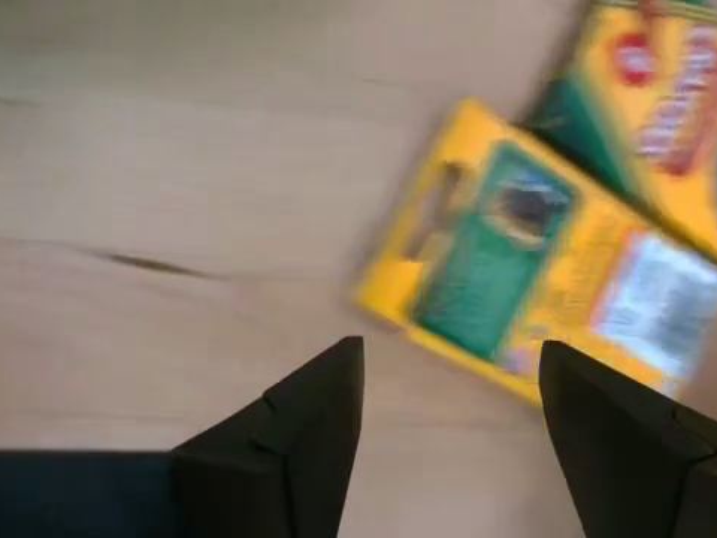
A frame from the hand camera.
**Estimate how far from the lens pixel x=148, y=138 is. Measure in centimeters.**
around 14.4 cm

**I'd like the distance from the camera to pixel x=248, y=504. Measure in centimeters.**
around 4.9 cm

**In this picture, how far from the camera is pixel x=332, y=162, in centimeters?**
around 15.2 cm

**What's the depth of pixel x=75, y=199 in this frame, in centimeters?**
around 14.4 cm

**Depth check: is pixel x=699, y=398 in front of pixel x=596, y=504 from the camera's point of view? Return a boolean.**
false

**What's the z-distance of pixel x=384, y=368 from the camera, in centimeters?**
around 16.2 cm

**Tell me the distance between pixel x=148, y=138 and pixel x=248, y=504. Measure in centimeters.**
around 12.3 cm

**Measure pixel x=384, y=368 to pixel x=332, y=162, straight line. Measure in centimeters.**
around 6.9 cm

